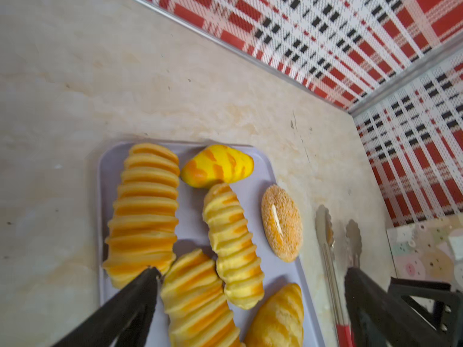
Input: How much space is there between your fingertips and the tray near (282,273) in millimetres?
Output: Close to 262 mm.
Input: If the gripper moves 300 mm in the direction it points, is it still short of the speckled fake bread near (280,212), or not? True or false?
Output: false
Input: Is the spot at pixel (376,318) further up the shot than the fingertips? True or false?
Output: False.
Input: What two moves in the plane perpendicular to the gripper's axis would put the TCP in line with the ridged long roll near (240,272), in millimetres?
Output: To line the gripper up with the ridged long roll near (240,272) in its own frame, it should move 11 mm to the left and 118 mm down.
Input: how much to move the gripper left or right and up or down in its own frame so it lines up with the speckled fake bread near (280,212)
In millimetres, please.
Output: Move 48 mm to the right and 115 mm down.
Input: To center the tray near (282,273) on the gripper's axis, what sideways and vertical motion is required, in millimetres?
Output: To line the gripper up with the tray near (282,273) in its own frame, it should move 52 mm to the right and 205 mm down.
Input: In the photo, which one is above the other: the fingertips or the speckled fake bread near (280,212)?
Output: The speckled fake bread near (280,212) appears above the fingertips in the photo.
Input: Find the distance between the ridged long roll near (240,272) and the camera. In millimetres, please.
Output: Close to 230 mm.
